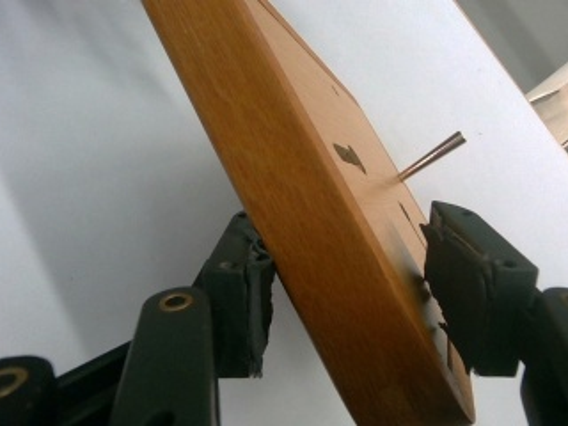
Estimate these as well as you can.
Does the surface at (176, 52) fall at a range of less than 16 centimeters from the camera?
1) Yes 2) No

1

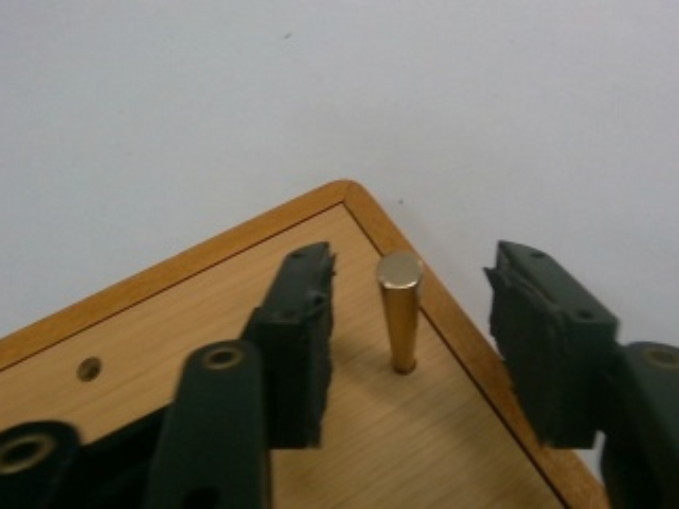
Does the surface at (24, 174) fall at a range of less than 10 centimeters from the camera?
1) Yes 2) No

2

